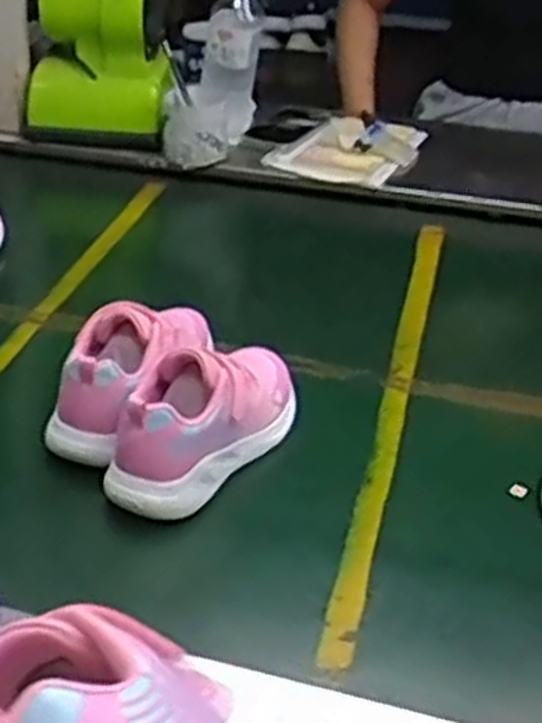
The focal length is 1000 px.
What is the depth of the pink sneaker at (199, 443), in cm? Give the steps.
Opposite edges: (105, 496), (277, 353)
Real span across the line of sight ~ 17.3 cm
Apparent span = sqrt((277 - 105)**2 + (496 - 353)**2) = 224 px
Depth = focal length * real span / apparent span = 1000 * 17.3 / 224 = 77.2 cm
